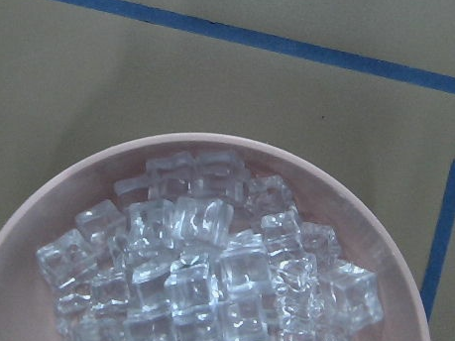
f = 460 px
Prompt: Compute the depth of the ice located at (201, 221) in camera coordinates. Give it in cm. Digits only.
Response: 22.8

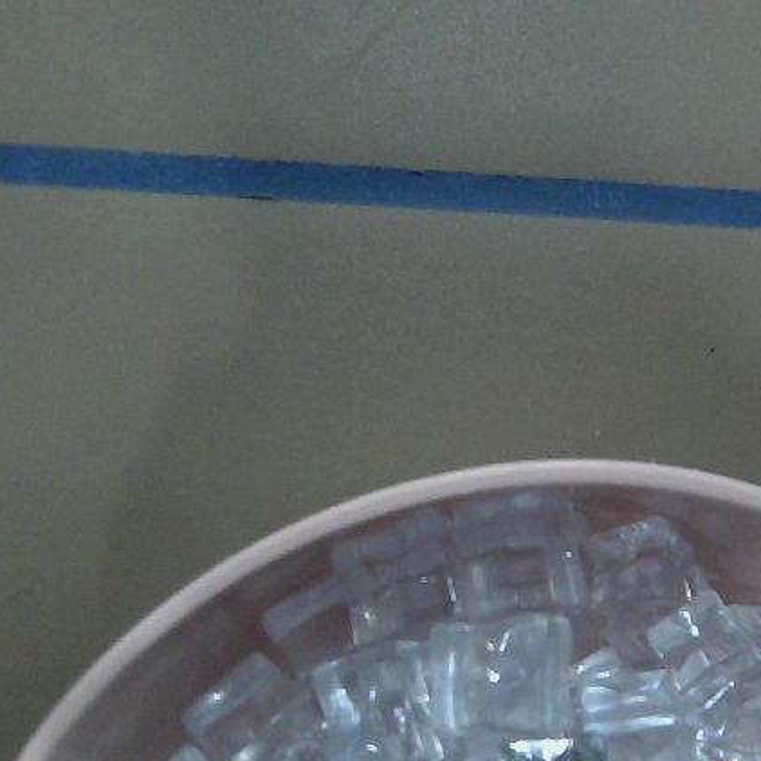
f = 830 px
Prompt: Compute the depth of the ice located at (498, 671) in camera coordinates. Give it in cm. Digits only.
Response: 16.5

